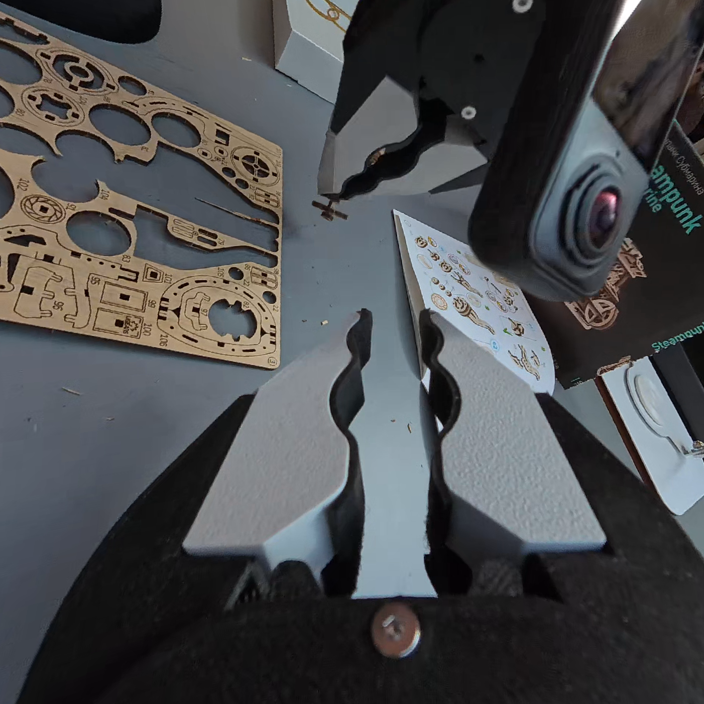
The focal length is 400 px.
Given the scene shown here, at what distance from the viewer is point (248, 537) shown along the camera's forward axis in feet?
0.222

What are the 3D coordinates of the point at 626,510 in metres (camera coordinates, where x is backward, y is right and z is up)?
(-0.063, 0.047, -0.027)

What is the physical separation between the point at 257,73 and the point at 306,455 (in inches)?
13.00

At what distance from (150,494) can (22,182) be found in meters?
0.164

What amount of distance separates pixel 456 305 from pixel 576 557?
0.811 ft

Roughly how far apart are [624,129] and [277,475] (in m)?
0.113

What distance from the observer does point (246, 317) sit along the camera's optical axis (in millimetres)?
215

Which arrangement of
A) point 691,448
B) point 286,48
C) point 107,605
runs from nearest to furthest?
point 107,605
point 286,48
point 691,448

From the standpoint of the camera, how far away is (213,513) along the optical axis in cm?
7.2

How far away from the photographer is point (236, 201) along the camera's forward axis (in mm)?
245

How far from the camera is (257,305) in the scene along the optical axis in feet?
0.715

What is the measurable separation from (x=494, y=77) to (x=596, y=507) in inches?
5.67

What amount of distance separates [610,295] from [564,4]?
0.889ft

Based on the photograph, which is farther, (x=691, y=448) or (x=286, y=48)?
(x=691, y=448)

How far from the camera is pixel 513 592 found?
2.16 inches

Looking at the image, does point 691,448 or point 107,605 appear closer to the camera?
point 107,605

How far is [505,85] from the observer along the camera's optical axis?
0.139 m

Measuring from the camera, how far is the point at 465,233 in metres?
0.382

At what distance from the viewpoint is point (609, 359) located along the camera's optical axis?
1.018 ft

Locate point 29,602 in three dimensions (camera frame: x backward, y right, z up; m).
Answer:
(-0.134, -0.094, -0.074)

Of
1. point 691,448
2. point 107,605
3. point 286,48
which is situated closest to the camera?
point 107,605

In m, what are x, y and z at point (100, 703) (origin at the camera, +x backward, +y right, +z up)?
(-0.049, -0.027, -0.039)
